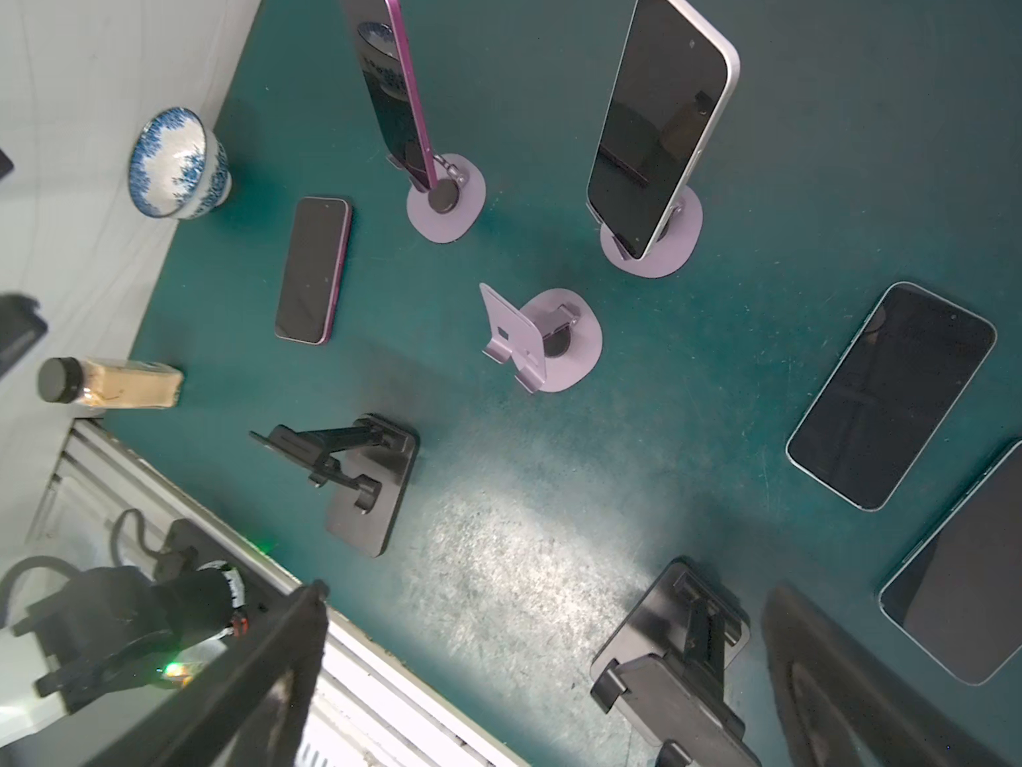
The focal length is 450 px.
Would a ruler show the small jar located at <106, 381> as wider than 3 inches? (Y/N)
N
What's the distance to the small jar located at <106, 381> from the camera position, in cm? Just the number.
45.8
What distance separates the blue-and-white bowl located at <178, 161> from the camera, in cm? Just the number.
52.9
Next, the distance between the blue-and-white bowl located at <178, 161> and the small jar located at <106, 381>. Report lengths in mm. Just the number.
251
